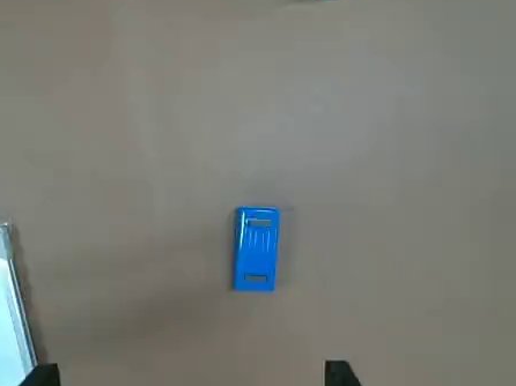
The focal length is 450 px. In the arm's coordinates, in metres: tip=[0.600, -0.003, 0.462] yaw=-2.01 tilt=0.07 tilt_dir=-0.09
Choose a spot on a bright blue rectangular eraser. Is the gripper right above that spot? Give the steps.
Bright blue rectangular eraser: at (257, 223)
Where the gripper would land: (224, 232)
Offset right in the picture ≈ 0.042 m
Offset up in the picture ≈ 0.015 m
Picture right, in the arm's axes = (cos(yaw), sin(yaw)) = (cos(-2.01), sin(-2.01)) = (-0.425, -0.905)
Picture up, in the arm's axes = (-sin(yaw), cos(yaw)) = (0.905, -0.425)
Move = offset right · picture right + offset up · picture up = 0.042 · (-0.425, -0.905) + 0.015 · (0.905, -0.425) = (-0.004, -0.044) m
Target = tip + move = (0.600, -0.003) + (-0.004, -0.044) = (0.596, -0.047) m
Distance to move = √((-0.004)² + (-0.044)²) = 0.044 m
Lined up (within 0.02 m)? 0.044 ≥ 0.02, so no
